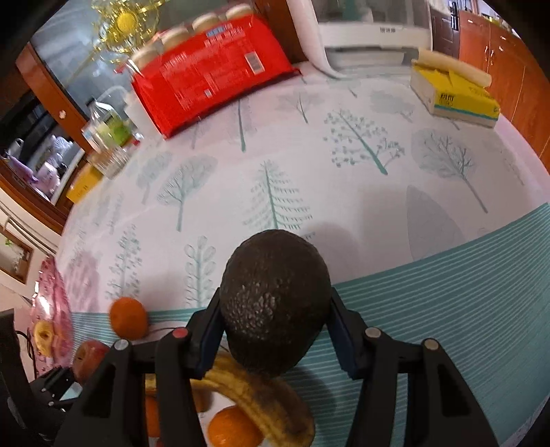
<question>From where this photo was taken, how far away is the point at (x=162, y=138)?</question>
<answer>0.363 m.</answer>
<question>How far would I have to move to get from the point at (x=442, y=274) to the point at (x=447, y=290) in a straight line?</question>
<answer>0.013 m.</answer>
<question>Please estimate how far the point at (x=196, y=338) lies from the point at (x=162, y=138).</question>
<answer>0.433 m.</answer>
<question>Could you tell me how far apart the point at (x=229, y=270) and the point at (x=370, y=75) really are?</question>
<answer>0.403 m.</answer>
